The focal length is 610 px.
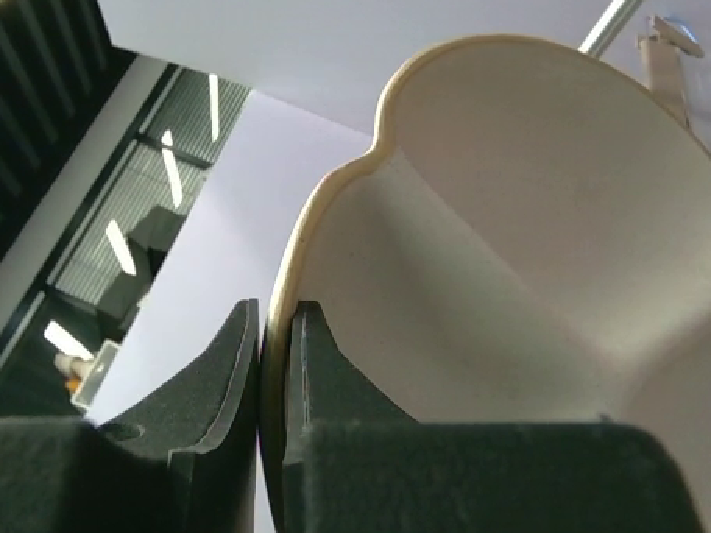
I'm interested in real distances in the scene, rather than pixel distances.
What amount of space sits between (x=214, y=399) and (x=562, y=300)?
0.525 feet

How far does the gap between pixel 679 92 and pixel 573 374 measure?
0.412 metres

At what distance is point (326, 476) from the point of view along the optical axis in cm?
3.2

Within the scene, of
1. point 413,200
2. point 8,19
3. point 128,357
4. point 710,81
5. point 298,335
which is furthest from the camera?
point 8,19

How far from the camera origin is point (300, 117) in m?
1.088

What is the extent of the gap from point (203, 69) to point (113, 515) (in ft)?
3.707

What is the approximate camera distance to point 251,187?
1039 millimetres

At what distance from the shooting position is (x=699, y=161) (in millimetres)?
220

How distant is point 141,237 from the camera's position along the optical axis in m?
2.362

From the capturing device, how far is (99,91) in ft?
9.743

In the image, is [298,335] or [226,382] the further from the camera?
[298,335]

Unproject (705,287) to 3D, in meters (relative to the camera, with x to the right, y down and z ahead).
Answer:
(0.120, 0.007, 0.221)

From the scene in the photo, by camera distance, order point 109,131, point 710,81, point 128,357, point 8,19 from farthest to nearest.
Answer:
point 109,131
point 8,19
point 128,357
point 710,81

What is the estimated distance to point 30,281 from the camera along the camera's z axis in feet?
8.899

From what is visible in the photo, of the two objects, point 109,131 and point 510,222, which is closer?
point 510,222

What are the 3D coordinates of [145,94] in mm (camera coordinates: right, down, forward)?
(-1123, -923, 3155)

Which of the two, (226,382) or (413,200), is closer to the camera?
(226,382)

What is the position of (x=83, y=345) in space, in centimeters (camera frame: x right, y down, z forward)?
(-124.5, 36.1, 272.1)

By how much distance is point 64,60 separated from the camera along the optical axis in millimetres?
2533

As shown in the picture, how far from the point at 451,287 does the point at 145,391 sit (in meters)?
0.825

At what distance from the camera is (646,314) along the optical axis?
221mm

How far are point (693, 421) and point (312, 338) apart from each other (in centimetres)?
16.4

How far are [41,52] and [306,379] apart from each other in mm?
2737
